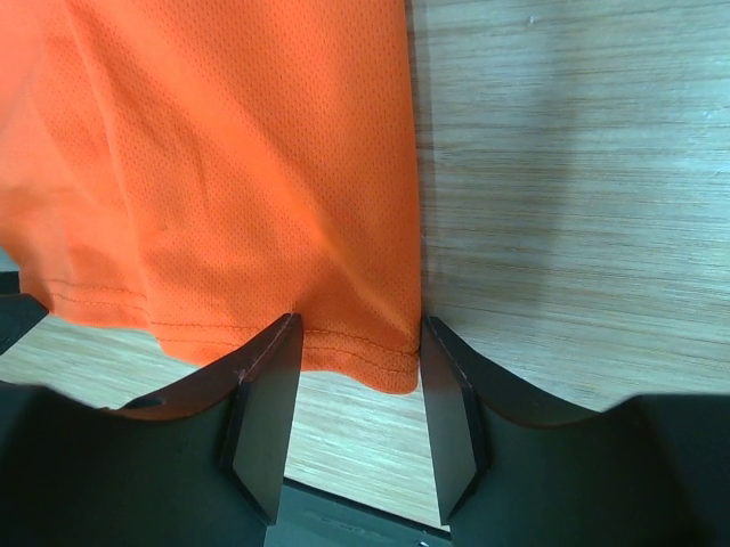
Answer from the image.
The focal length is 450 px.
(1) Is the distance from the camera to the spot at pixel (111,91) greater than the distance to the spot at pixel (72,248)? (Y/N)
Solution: N
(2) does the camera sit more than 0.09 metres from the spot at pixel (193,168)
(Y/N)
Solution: Y
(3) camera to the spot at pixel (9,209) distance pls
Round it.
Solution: 0.19 metres
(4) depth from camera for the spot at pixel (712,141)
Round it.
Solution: 0.10 metres
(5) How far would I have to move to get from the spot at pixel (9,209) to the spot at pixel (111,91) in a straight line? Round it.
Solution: 0.11 metres
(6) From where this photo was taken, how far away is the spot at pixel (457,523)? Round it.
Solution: 0.09 metres
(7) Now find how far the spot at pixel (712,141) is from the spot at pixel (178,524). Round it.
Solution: 0.13 metres
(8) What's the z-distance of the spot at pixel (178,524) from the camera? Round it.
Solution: 0.06 metres
